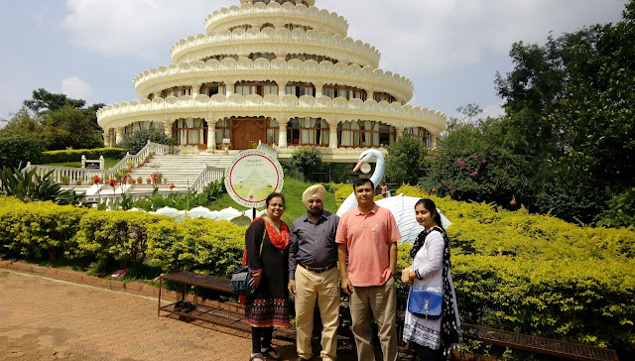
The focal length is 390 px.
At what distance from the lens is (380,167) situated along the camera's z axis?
820 centimetres

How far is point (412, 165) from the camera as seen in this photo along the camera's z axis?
24.0 m

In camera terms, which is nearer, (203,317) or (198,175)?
(203,317)

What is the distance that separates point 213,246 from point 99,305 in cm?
223

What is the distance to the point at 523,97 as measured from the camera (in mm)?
33594

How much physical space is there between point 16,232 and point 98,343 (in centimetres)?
594

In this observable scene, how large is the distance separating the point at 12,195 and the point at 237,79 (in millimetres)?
21033

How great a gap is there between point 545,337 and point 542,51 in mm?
33352

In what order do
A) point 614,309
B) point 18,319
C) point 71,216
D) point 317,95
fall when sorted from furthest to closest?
point 317,95
point 71,216
point 18,319
point 614,309

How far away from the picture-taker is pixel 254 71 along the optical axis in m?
30.2

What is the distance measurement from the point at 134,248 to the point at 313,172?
1837cm

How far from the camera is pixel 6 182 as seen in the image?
1234 cm

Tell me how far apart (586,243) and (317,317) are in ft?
17.8

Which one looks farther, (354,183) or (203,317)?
(203,317)

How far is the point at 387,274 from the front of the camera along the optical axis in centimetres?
424

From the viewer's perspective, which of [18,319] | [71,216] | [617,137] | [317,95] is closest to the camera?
[18,319]

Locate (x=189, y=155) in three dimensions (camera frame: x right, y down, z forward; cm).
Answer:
(-827, -163, 2530)

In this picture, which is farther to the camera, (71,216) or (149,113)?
(149,113)

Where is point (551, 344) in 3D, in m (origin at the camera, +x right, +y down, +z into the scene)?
(2.56, 1.80, 4.31)

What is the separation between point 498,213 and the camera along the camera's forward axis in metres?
10.8

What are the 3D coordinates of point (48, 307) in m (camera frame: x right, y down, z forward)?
(-4.46, 2.11, 6.51)

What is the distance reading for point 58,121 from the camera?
37.1 metres

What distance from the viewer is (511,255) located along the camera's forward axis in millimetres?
6754
